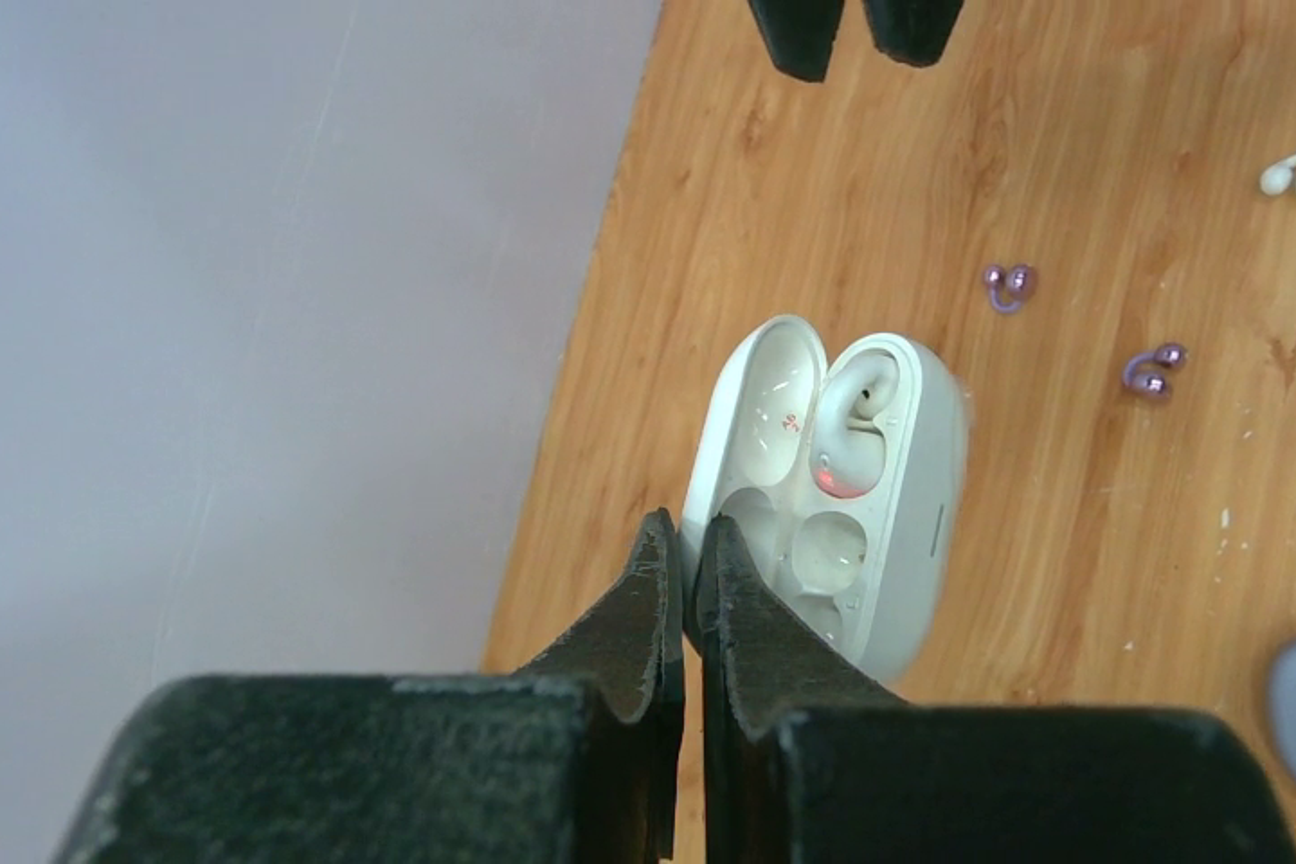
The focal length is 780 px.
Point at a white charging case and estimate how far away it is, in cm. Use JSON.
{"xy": [850, 553], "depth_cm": 14.1}
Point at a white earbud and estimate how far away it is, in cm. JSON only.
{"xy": [861, 387], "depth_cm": 14.2}
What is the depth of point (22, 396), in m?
0.417
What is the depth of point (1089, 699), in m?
0.359
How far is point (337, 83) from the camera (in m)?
0.507
